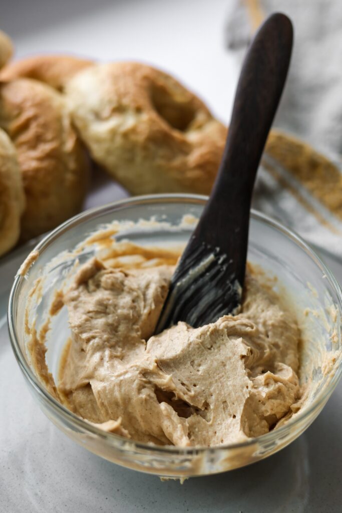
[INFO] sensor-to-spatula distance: 0.395 meters
